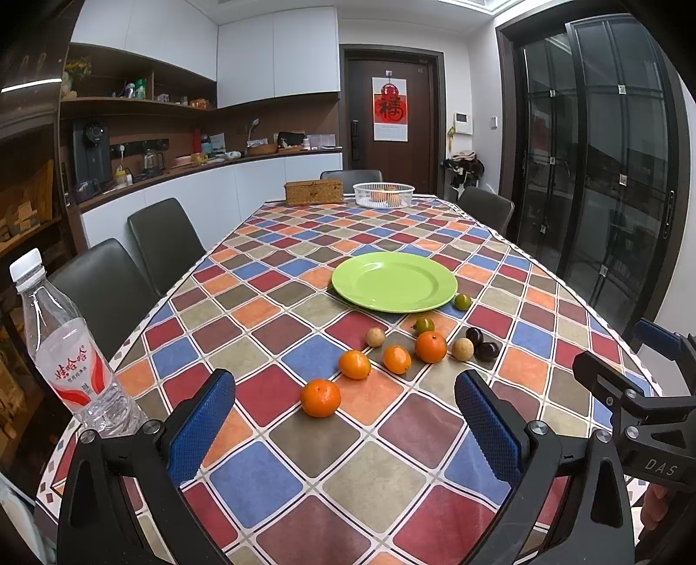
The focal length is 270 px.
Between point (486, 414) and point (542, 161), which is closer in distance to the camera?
point (486, 414)

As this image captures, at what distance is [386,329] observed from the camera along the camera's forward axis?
1.211 feet

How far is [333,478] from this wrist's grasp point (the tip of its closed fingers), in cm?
13.7

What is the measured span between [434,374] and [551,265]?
1.75 metres

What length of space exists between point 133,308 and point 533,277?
1119 millimetres

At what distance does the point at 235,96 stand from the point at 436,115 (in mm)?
1824

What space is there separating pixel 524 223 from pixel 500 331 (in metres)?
1.89

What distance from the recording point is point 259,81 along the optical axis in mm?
1520

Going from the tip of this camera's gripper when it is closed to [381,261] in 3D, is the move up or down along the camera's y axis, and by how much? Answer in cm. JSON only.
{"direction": "up", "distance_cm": 10.3}

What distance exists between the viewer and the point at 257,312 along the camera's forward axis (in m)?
0.41

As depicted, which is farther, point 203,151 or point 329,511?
point 203,151

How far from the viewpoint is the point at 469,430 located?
0.22 meters

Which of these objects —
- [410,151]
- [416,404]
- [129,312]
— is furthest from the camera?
[410,151]

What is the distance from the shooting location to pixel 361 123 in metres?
2.16

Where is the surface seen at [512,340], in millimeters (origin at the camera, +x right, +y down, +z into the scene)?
(241, 66, 329)

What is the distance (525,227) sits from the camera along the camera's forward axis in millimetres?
1703

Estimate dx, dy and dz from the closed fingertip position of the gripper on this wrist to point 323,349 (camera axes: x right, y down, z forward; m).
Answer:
(-0.028, 0.034, 0.207)

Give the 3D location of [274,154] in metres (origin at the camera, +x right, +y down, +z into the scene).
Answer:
(-0.570, -1.131, 1.892)

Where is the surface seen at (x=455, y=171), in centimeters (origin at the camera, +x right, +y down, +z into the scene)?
(97.3, -109.1, 204.2)

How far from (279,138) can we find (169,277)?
5.435ft

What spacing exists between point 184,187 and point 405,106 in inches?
82.60

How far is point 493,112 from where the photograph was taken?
61.50 inches

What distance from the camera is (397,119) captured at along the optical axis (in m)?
2.13

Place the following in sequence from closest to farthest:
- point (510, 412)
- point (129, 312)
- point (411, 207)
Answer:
point (510, 412) < point (129, 312) < point (411, 207)

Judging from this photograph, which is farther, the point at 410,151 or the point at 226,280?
the point at 410,151

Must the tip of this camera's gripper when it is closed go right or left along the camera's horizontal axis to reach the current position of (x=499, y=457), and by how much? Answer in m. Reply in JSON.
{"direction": "right", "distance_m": 0.049}

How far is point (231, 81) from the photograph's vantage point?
4.880ft
